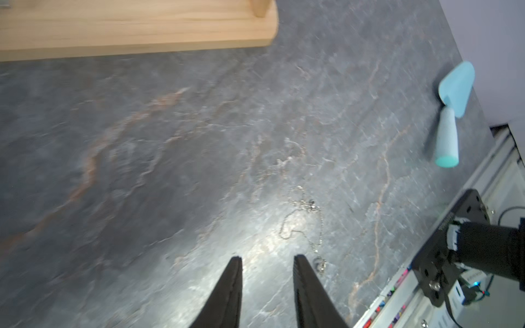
Distance between end-effector fingertips and the pale blue trowel at pixel (454, 89)? Roughly 16.9 inches.
